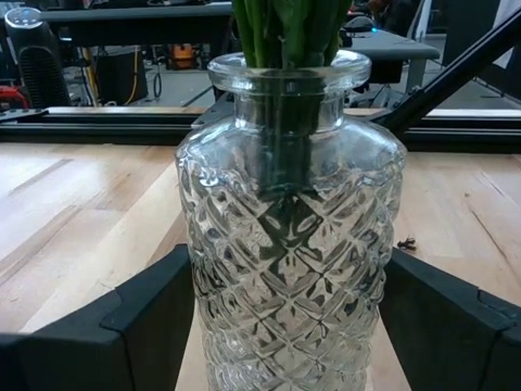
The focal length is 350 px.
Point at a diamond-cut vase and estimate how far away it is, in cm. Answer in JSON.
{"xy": [290, 216], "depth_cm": 7.2}
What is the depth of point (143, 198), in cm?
30.5
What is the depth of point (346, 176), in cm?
7.2
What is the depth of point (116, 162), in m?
0.380
